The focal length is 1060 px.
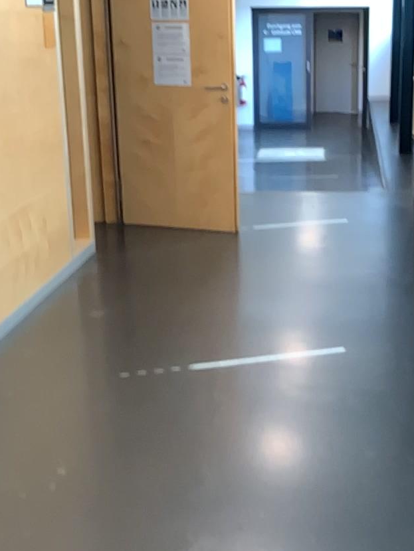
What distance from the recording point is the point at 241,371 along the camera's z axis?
15.5 ft

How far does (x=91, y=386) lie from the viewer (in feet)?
15.2

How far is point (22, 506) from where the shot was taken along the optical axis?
11.7 feet

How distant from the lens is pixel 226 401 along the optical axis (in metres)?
4.39

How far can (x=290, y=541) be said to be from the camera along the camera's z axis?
3.24 meters

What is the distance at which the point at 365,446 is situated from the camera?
12.9ft
